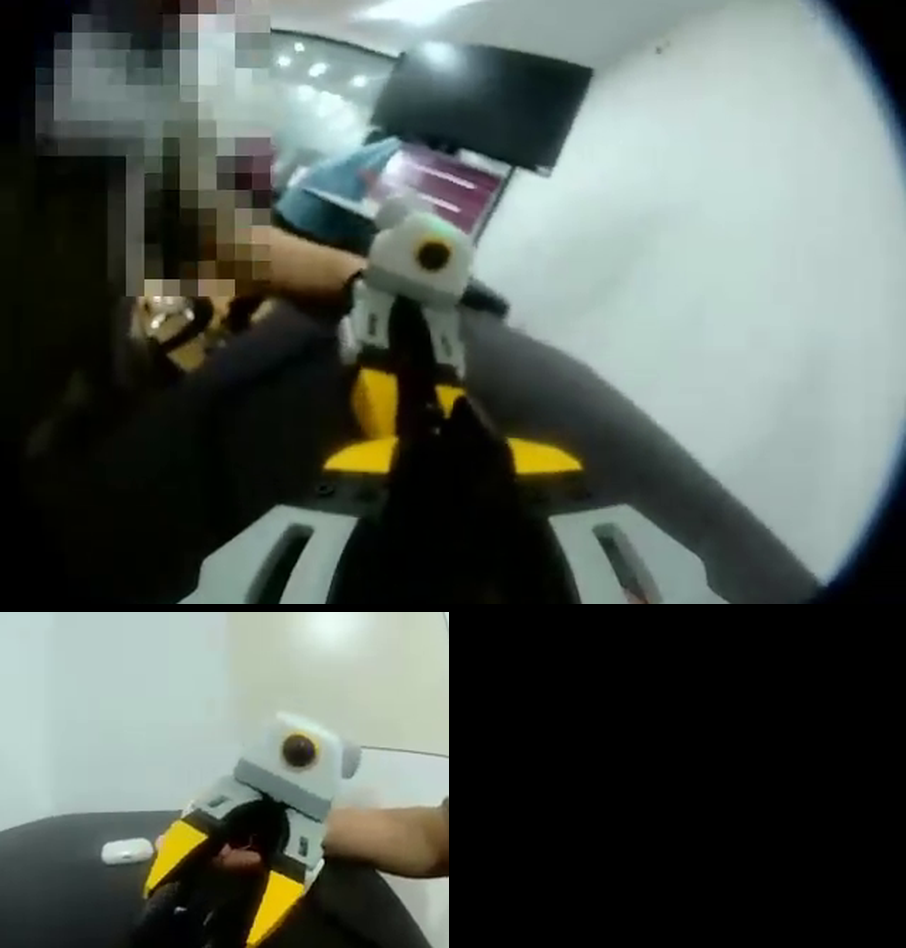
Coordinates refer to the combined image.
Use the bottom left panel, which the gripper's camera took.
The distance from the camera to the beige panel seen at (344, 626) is 62.8 centimeters.
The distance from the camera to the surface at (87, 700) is 72.5 centimeters.
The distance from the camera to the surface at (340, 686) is 64.6 centimeters.
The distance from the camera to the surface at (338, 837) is 30.4 centimeters.
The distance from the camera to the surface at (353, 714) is 64.8 centimeters.
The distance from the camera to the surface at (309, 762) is 21.7 centimeters.
